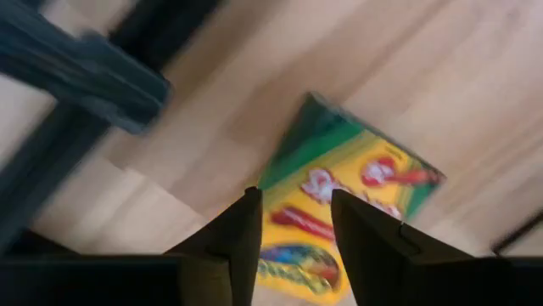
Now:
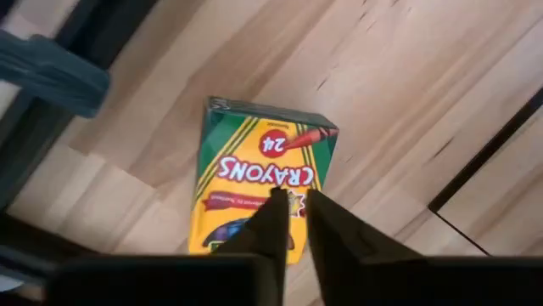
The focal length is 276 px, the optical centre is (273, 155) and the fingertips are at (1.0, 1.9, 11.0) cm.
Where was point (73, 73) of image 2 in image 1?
[127, 82]
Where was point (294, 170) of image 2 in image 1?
[381, 205]
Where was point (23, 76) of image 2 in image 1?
[67, 83]
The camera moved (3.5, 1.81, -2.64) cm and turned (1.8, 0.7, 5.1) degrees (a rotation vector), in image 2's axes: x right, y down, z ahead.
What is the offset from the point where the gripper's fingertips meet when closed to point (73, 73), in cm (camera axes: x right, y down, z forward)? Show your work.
Match in image 1: (127, 82)
Lens distortion: small
Corrected for the turn = (127, 82) rotated by (-1.8, -0.7, -5.1) degrees = (118, 104)
Parallax in x = 118 - 73 = 45 px
Pixels from centre = 118 - 273 = -155 px
Depth = (focal length * move right - pixels from centre * move ahead) / parallax = (276 * 3.5 - (-155) * (-2.64)) / 45 = (966 - 409.2) / 45 = 556.8 / 45 = 12.4 cm
Right of the camera = (x - centre x) * depth / focal length = (73 - 273) * 12.4 / 276 = -9.0 cm
Down from the camera = (y - centre y) * depth / focal length = (73 - 155) * 12.4 / 276 = -3.7 cm
Offset = (right, down, depth) - fingertips = (-9.0, -3.7, 12.4) - (1.0, 1.9, 11.0) = (-10.0, -5.6, 1.4) cm
Would the fingertips close on that exact spot? no
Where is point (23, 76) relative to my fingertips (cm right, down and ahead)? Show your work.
Match in image 1: (67, 83)
Lens distortion: small
Corrected for the turn = (67, 83) rotated by (-1.8, -0.7, -5.1) degrees = (58, 110)
Parallax in x = 58 - 23 = 35 px
Pixels from centre = 58 - 273 = -215 px
Depth = (focal length * move right - pixels from centre * move ahead) / parallax = (276 * 3.5 - (-215) * (-2.64)) / 35 = (966 - 567.6) / 35 = 398.4 / 35 = 11.4 cm
Right of the camera ~ -10.5 cm
Down from the camera ~ -3.3 cm
Offset = (right, down, depth) - fingertips = (-10.5, -3.3, 11.4) - (1.0, 1.9, 11.0) = (-11.5, -5.2, 0.4) cm
Would the fingertips close on that exact spot? no
